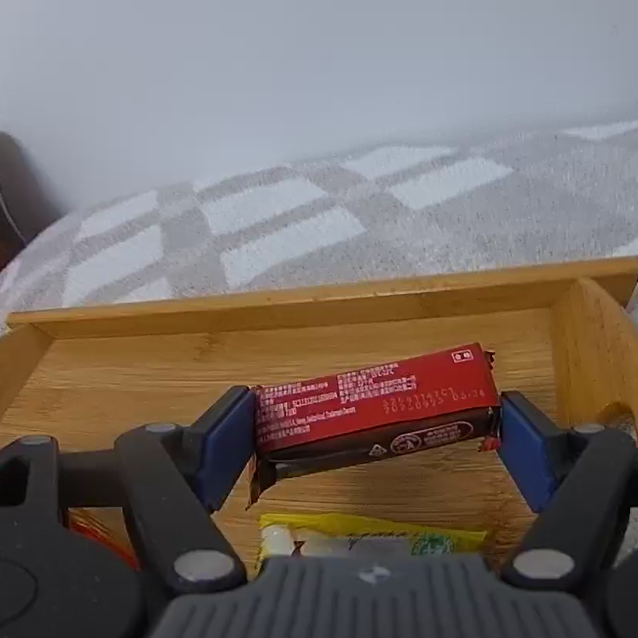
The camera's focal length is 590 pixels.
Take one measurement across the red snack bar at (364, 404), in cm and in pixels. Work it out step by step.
True size ≈ 2.3 cm
Opposite edges: (355, 370), (379, 458)
Size in the image = √((379 − 355)² + (458 − 370)²) = 91 px
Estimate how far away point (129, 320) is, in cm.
30.8
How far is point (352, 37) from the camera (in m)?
0.50
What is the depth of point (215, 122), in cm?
56.7
